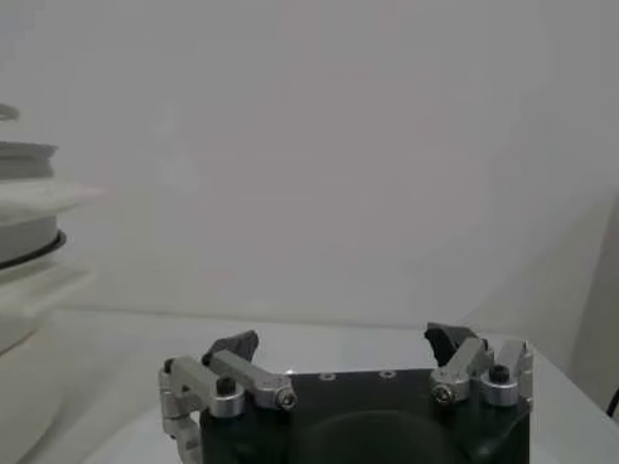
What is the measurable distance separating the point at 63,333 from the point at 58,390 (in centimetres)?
19.7

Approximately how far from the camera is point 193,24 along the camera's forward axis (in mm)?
517

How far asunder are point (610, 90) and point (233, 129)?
1.517 ft

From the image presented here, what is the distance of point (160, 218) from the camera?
0.566 meters

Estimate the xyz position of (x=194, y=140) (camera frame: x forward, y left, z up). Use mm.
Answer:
(542, 148, 118)

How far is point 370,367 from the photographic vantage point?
1.496 ft

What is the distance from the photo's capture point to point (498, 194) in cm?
52.4

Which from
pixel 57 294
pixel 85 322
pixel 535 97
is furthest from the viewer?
pixel 85 322

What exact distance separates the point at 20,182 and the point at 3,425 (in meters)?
0.164

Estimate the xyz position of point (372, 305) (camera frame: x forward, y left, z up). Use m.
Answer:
(0.569, -0.087, -0.102)

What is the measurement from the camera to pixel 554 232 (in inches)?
20.74

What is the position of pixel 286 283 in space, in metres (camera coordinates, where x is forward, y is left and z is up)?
(0.571, 0.031, -0.070)

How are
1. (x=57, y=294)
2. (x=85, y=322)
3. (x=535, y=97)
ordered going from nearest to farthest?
(x=57, y=294), (x=535, y=97), (x=85, y=322)

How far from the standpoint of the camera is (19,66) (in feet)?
1.779

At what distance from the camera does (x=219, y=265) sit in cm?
57.3

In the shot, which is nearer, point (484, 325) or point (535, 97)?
point (535, 97)

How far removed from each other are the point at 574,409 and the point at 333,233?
1.061ft

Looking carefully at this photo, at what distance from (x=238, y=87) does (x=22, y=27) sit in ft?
0.936

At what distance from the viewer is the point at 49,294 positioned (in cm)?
27.1

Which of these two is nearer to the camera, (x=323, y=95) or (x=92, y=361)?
(x=92, y=361)

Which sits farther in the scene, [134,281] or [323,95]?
[134,281]

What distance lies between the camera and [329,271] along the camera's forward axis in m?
0.563

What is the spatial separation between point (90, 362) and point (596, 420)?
50.1 centimetres
